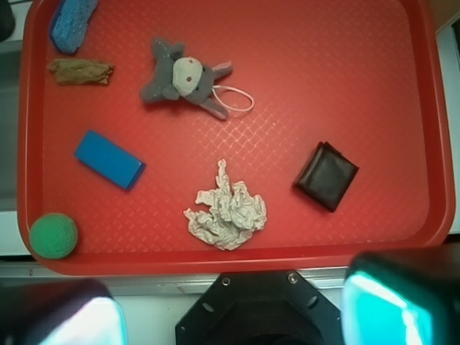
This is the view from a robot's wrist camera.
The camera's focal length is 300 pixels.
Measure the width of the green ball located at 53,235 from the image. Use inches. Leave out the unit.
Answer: 1.6
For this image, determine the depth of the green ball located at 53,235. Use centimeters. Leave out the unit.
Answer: 25.3
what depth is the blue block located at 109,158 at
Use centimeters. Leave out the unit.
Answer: 27.9
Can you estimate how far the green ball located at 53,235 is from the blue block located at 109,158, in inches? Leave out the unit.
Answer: 3.3
